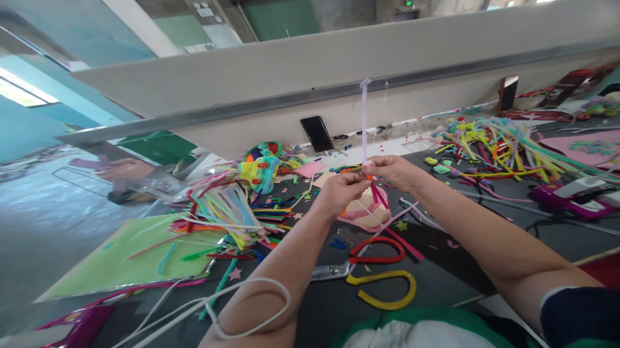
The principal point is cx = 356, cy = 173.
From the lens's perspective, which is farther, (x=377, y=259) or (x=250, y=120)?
(x=250, y=120)

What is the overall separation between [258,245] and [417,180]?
0.385m

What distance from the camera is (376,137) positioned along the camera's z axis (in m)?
0.669

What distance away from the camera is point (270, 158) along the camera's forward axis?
1.576ft

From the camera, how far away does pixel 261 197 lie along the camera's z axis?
1.555 ft

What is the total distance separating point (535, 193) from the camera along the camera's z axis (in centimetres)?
35.5

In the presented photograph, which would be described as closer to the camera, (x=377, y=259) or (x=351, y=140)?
(x=377, y=259)

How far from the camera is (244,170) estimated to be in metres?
0.511

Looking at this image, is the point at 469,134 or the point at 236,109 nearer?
the point at 236,109

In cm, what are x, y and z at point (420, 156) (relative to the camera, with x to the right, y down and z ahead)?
(22.6, -7.8, 54.0)

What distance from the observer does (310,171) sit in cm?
54.0

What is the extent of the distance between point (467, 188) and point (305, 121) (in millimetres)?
572

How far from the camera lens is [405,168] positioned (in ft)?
0.821

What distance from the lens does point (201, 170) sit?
64.5 centimetres

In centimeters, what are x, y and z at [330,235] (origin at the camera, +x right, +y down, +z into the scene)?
(-5.7, 18.6, 34.5)

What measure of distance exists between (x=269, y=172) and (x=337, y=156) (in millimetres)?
245

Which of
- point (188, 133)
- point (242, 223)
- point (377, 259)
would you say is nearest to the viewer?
point (377, 259)

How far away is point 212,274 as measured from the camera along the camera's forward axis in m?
0.303

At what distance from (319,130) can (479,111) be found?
0.751 metres

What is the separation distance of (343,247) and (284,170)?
37.8 centimetres

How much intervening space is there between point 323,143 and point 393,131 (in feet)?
0.986

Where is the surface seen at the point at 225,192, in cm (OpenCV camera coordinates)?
(-41.5, 7.9, 49.1)

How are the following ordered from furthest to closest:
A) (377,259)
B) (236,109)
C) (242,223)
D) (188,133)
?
(188,133) → (236,109) → (242,223) → (377,259)
